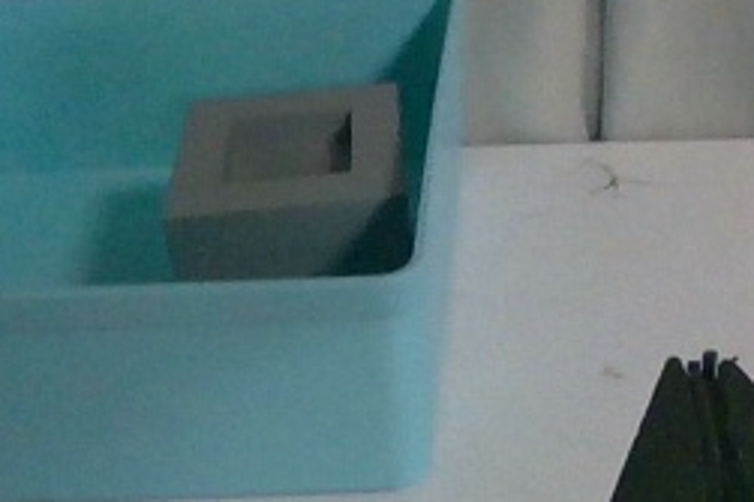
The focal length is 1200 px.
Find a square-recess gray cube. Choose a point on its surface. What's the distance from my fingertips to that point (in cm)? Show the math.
Where the fingertips would meet: pixel (651, 385), depth ≈ 10.0 cm
Square-recess gray cube: pixel (286, 184), depth ≈ 45.1 cm
Forward = object depth − fingertip depth = 45.1 − 10.0 = 35.1 cm
Right of the fingertips ≈ -11.0 cm
Down from the fingertips ≈ 0.3 cm
Distance = √(forward² + right² + down²) = √(35.1² + (-11.0)² + 0.3²) = 36.8 cm
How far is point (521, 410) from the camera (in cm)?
46.3
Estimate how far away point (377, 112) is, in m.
0.496
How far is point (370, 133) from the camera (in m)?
0.482
